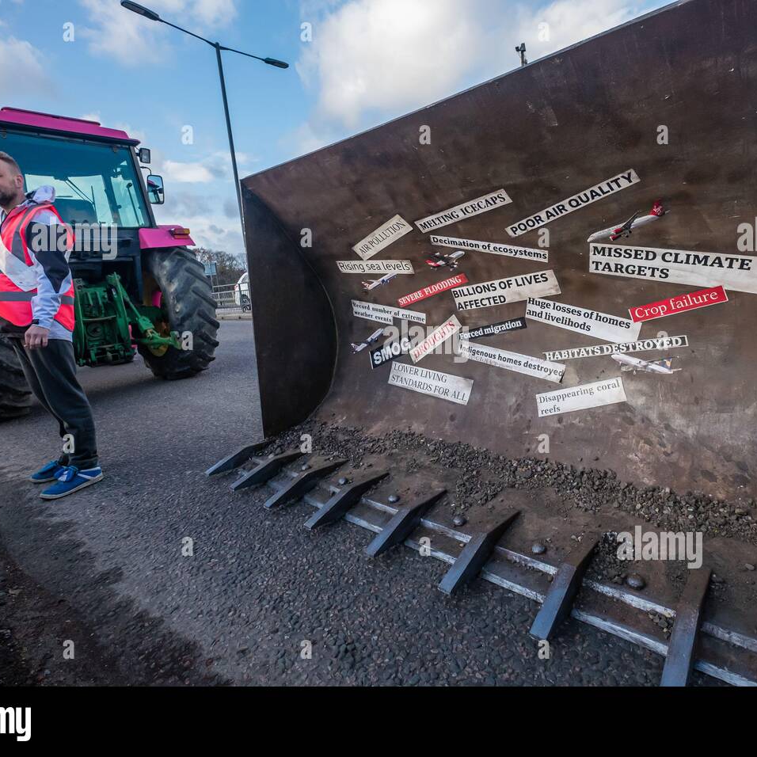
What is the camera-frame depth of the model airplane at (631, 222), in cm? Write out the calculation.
Edge pixels: (588, 242), (663, 204)
Physical size parallel to the image plane ≈ 31.4 cm
Apparent size = sqrt((663 - 588)^2 + (242 - 204)^2) = 84 px
Focal length ≈ 480 px
Depth = focal length * physical size / apparent size = 480 * 31.4 / 84 = 179.4 cm
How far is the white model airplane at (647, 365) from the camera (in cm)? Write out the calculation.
Edge pixels: (612, 359), (677, 370)
Physical size parallel to the image plane ≈ 26.5 cm
Apparent size = sqrt((677 - 612)^2 + (370 - 359)^2) = 66 px
Depth = focal length * physical size / apparent size = 480 * 26.5 / 66 = 192.7 cm
